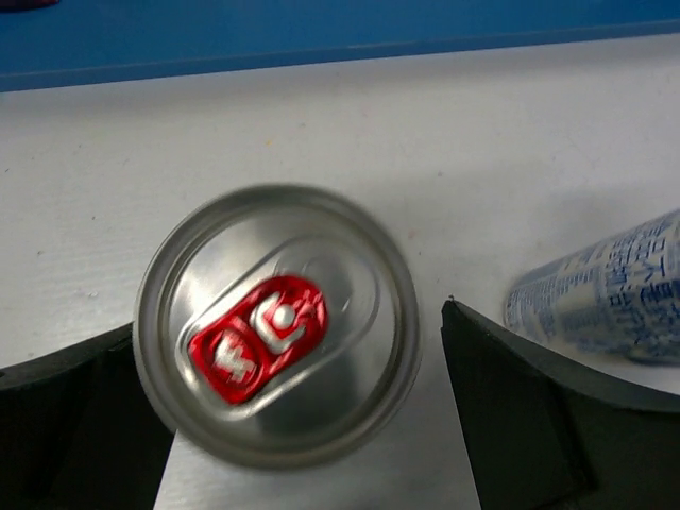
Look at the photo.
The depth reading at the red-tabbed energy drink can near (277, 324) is 7.4 centimeters.
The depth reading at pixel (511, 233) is 23.1 centimeters.
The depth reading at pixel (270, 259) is 7.7 centimeters.
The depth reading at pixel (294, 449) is 7.2 centimeters.
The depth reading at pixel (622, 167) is 25.1 centimeters.
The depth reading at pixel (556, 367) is 8.6 centimeters.
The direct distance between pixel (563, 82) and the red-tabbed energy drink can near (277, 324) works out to 27.3 centimeters.
